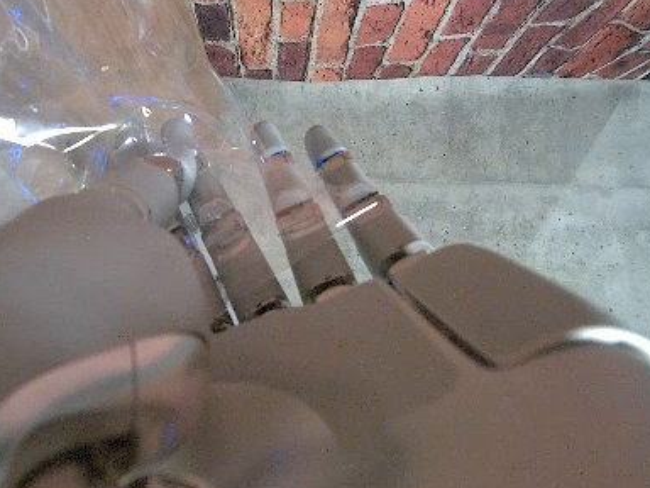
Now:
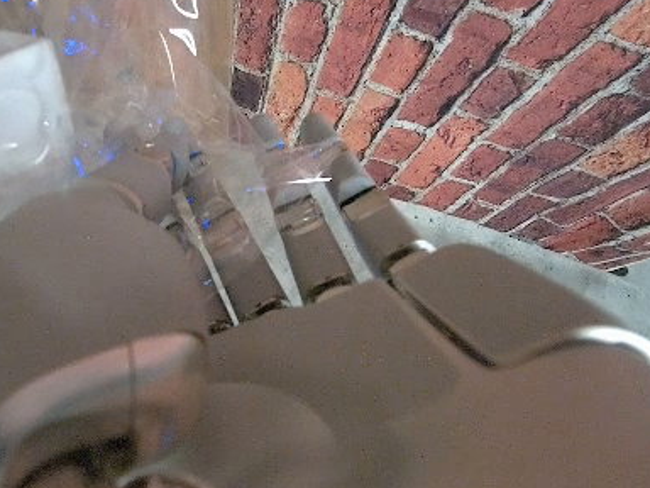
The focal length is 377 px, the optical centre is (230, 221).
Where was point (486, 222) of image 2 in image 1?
[494, 71]
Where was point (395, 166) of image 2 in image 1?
[383, 46]
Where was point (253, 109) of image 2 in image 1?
[226, 38]
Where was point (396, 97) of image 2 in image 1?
out of view
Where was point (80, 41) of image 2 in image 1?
[20, 58]
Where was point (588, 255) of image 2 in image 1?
[611, 69]
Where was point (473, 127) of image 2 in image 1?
out of view
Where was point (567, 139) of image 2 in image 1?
out of view
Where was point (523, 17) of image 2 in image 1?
out of view
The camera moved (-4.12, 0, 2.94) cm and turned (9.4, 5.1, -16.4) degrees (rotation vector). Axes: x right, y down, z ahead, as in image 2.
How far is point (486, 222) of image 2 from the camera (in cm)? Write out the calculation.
In image 1: (494, 71)
Lens distortion: small, but non-square pixels can throw off triangulation
Depth by eye ~ 77.4 cm
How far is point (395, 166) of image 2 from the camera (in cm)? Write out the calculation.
In image 1: (383, 46)
Lens distortion: small, but non-square pixels can throw off triangulation
Depth by eye ~ 70.5 cm
